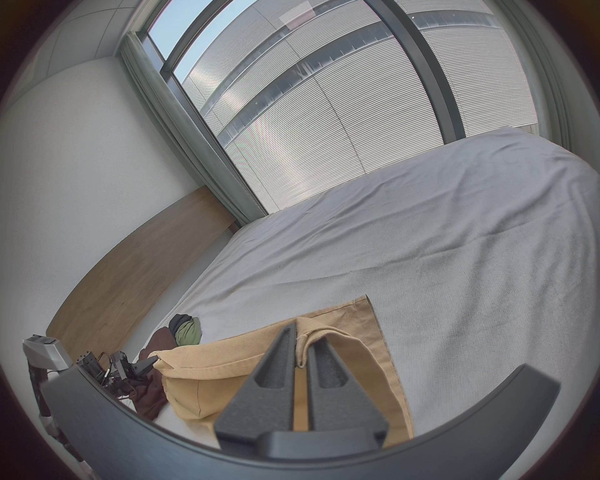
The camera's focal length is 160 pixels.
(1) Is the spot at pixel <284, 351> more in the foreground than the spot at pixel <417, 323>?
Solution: yes
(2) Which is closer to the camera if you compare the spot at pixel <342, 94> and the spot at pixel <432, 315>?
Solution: The spot at pixel <432, 315> sits closer.
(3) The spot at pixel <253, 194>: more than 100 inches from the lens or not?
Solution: no
